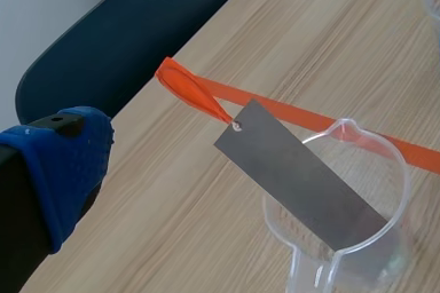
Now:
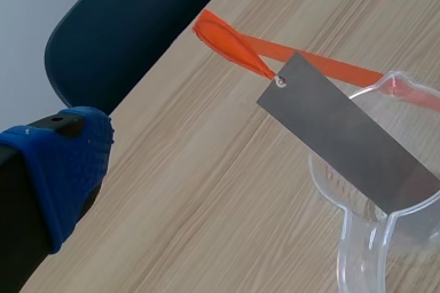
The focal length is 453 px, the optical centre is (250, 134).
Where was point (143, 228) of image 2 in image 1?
[104, 268]
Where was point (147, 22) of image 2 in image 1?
[119, 65]
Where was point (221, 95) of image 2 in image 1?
[188, 138]
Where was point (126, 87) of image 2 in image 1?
hidden
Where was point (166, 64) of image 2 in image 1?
[136, 107]
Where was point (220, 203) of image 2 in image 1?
[181, 243]
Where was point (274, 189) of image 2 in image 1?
[234, 230]
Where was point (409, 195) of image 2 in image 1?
[359, 236]
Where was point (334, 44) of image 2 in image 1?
[296, 91]
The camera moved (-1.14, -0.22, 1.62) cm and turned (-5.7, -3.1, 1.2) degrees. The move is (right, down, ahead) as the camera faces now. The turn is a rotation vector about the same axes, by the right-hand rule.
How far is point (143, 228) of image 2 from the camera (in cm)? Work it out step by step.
Same point in image 1: (104, 268)
Lens distortion: small
Corrected for the turn = (104, 268) rotated by (5.7, 3.1, -1.2) degrees = (136, 221)
Parallax in x = 136 − 143 = -7 px, too small to triangulate
Estimated depth ≈ 43.1 cm
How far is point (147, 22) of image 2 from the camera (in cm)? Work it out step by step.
Same point in image 1: (119, 65)
Lens distortion: small
Corrected for the turn = (119, 65) rotated by (5.7, 3.1, -1.2) degrees = (141, 22)
Parallax in x = 141 − 147 = -6 px, too small to triangulate
Estimated depth ≈ 64.0 cm
